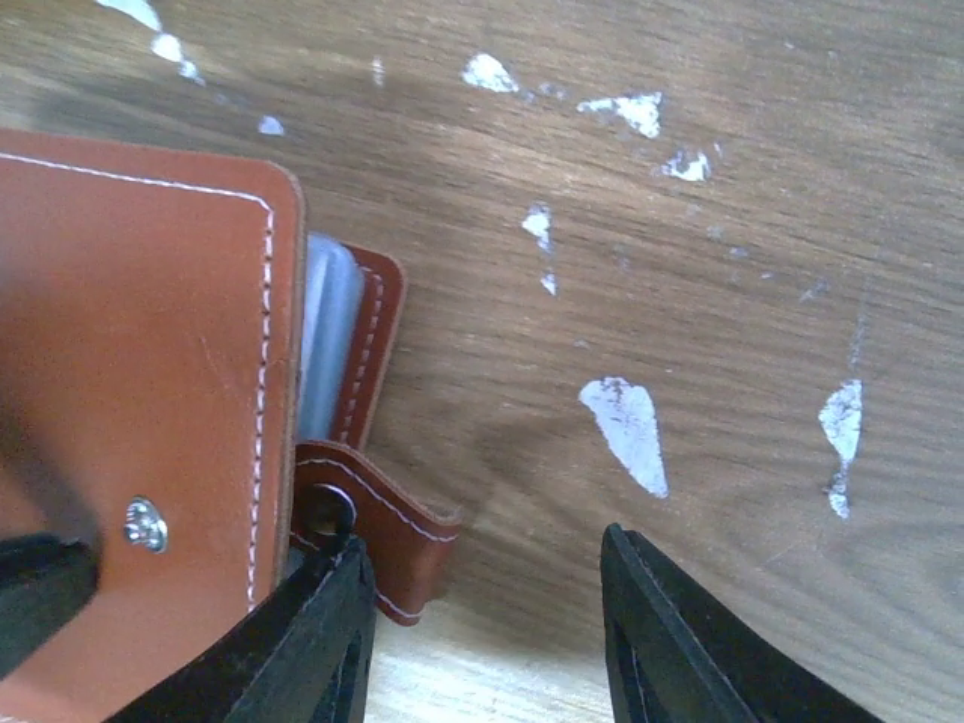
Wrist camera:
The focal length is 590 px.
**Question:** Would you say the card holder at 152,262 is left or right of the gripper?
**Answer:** Left.

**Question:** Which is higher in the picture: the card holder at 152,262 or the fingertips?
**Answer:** The card holder at 152,262.

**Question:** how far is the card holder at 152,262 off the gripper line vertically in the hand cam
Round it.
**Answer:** 5 centimeters up.

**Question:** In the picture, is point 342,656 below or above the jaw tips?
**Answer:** Below.

